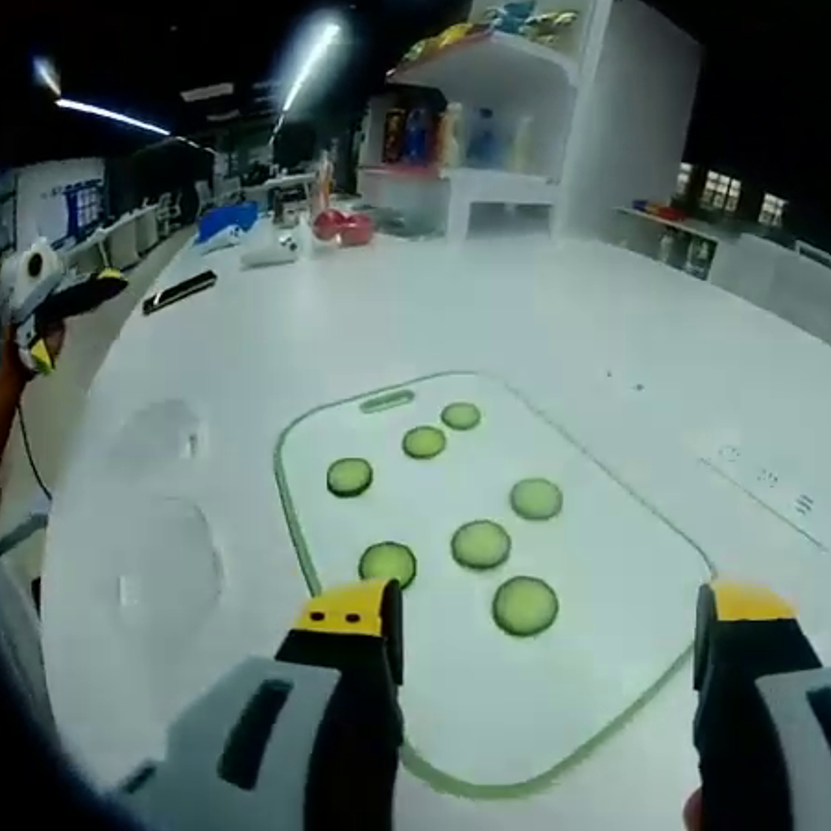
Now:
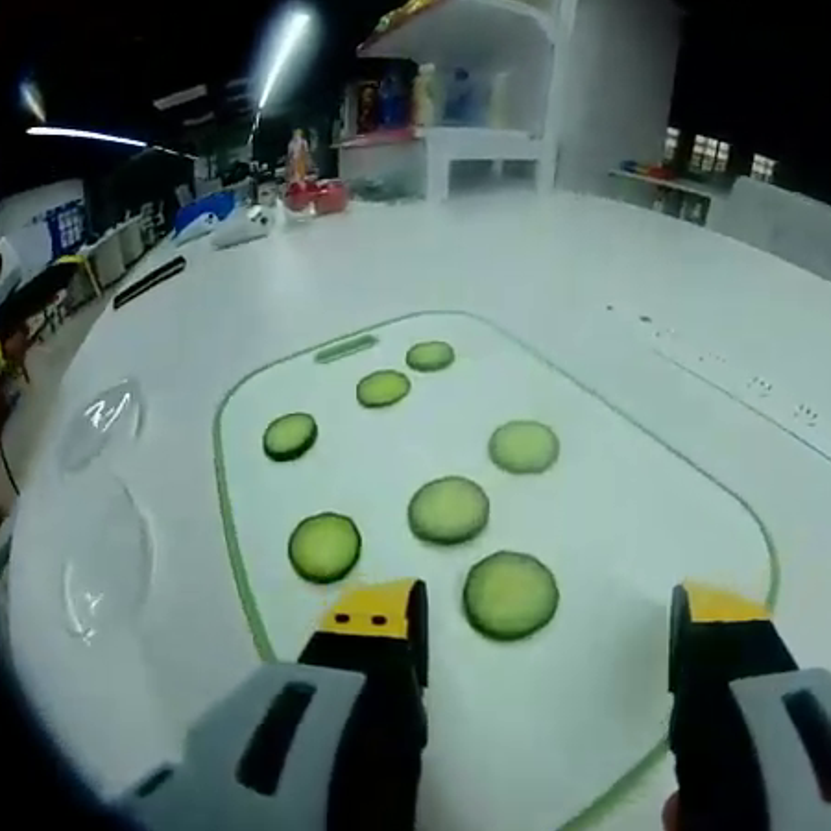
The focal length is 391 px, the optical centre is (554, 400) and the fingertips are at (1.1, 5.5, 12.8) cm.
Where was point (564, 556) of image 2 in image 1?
[565, 581]
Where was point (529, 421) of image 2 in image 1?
[540, 479]
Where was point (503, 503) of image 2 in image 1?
[520, 541]
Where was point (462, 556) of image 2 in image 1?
[491, 579]
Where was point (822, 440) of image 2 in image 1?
[778, 501]
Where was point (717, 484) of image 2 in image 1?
[683, 537]
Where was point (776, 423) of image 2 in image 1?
[738, 485]
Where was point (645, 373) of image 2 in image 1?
[635, 440]
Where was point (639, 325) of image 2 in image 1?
[635, 394]
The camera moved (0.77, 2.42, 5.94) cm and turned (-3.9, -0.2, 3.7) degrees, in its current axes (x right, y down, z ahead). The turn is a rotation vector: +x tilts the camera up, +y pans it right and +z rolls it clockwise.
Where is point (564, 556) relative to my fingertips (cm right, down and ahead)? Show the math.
Same point in image 1: (565, 581)
Lens distortion: too large to triangulate
Depth ≈ 13.9 cm
Right of the camera ≈ 0.4 cm
Down from the camera ≈ 5.9 cm
From the fingertips = (right, down, depth) − fingertips = (0.4, 5.9, 13.9) − (1.1, 5.5, 12.8) = (-0.7, 0.4, 1.1) cm
Is that point where the fingertips would close? maybe
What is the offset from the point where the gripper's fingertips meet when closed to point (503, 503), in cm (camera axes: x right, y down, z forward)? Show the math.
Same point in image 1: (520, 541)
Lens distortion: small
Corrected for the turn = (520, 541) rotated by (3.9, 0.2, -3.7) degrees = (530, 513)
Parallax in x = 530 − 503 = 27 px
Pixels from centre = 530 − 554 = -24 px
Depth = (focal length × move right − pixels from centre × move ahead) ÷ parallax = (391 × 0.77 − (-24) × 5.94) ÷ 27 = (301.07 − (-142.56)) ÷ 27 = 443.63 ÷ 27 = 16.4 cm
Right of the camera ≈ -2.2 cm
Down from the camera ≈ 4.5 cm
From the fingertips = (right, down, depth) − fingertips = (-2.2, 4.5, 16.4) − (1.1, 5.5, 12.8) = (-3.3, -1.0, 3.6) cm
Is that point where the fingertips would close? no
